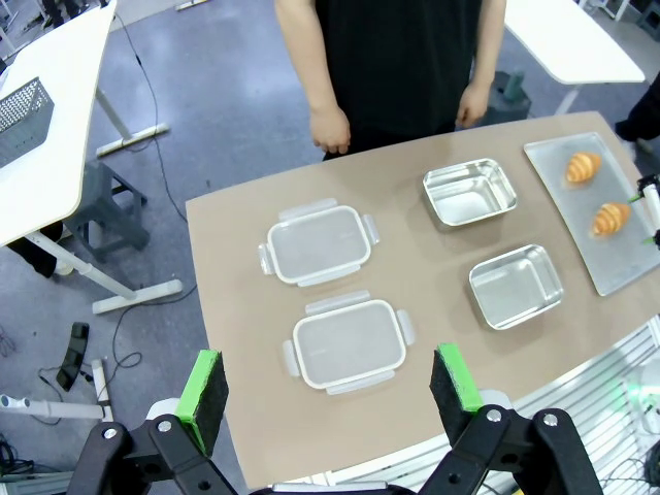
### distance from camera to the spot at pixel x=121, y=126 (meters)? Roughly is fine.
1.8 metres

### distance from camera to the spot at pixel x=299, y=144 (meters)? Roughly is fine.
1.9 metres

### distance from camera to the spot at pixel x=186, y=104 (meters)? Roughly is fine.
2.1 metres

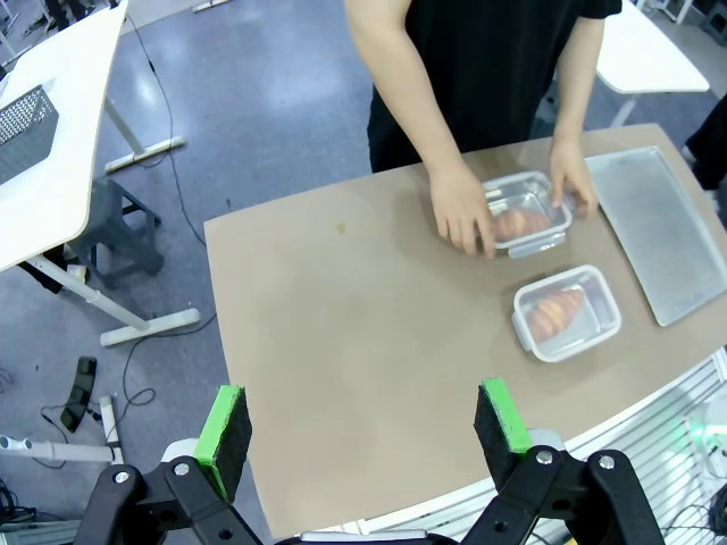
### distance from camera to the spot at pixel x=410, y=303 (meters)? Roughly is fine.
0.7 metres

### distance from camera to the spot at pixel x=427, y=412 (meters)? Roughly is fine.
0.6 metres

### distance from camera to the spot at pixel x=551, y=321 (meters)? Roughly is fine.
0.6 metres

